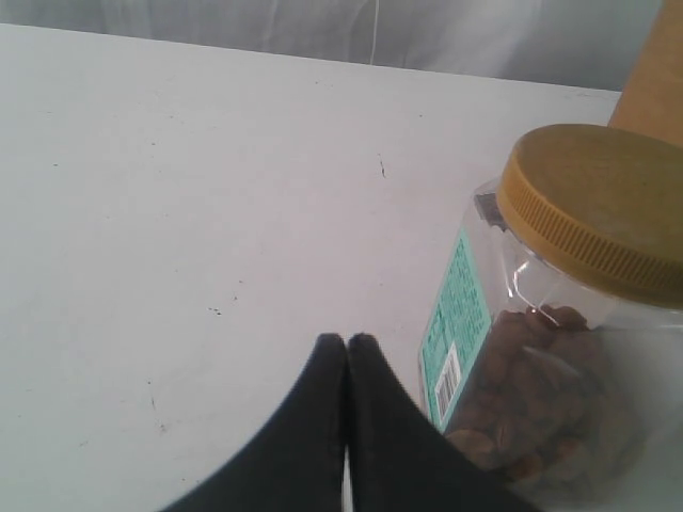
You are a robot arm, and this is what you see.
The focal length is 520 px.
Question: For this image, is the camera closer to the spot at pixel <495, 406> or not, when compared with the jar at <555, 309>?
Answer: Nope.

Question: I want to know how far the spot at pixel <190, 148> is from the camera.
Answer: I'd estimate 47.0 centimetres.

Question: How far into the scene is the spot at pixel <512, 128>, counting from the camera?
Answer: Close to 59.6 centimetres.

